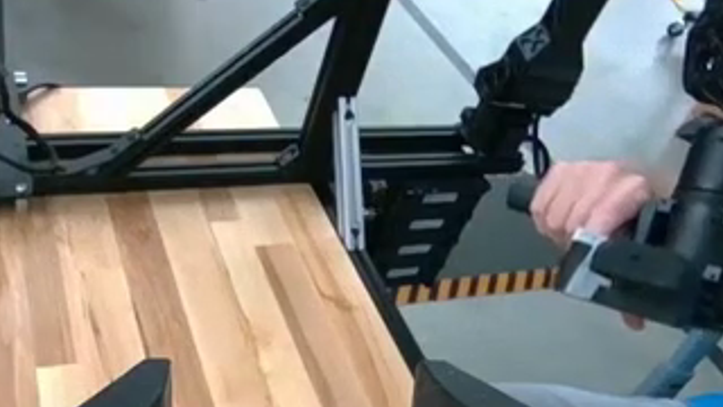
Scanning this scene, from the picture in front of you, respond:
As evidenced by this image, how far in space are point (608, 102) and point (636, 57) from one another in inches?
23.46

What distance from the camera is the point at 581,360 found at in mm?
2144

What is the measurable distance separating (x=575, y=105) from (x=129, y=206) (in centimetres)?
291.1

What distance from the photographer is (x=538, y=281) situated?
7.627ft

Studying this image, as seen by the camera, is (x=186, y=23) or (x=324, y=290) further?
(x=186, y=23)

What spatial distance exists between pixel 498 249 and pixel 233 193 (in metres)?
1.663

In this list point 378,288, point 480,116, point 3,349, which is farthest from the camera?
point 480,116

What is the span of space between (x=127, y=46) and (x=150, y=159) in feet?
6.478

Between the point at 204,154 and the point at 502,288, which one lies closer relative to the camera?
the point at 204,154

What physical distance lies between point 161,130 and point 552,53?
1.439 feet

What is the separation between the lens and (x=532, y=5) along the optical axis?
381.7cm

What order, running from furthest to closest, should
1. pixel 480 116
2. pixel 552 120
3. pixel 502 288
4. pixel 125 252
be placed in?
pixel 552 120, pixel 502 288, pixel 480 116, pixel 125 252

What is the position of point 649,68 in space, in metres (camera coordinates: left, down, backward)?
(-1.366, -0.639, -3.886)

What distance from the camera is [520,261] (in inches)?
91.86

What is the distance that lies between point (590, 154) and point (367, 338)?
2.569m

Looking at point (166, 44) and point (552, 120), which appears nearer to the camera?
point (166, 44)

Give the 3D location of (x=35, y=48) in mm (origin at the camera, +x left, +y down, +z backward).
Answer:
(1109, -532, -2398)

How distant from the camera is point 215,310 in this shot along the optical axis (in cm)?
64.2

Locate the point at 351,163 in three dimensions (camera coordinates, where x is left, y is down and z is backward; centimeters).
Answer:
(1.4, -4.0, -76.9)

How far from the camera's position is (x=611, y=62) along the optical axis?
12.497 ft

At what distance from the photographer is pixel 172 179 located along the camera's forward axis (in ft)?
2.443

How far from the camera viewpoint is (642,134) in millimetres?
3335

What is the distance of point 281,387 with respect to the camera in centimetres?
60.1
